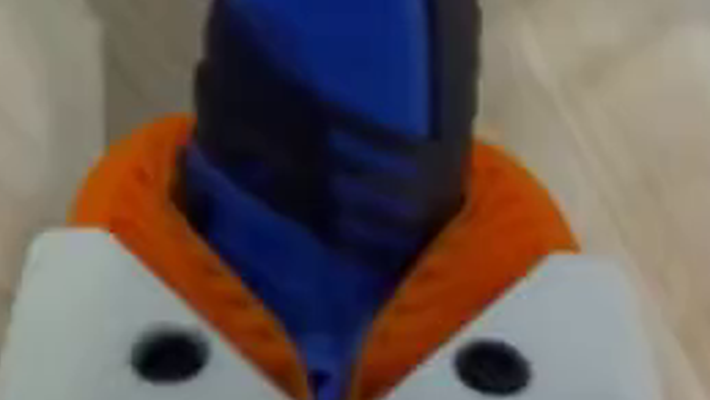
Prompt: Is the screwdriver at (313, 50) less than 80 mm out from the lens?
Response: no

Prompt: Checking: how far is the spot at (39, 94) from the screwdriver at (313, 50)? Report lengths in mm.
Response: 131 mm

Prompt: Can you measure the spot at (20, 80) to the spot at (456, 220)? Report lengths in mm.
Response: 139 mm

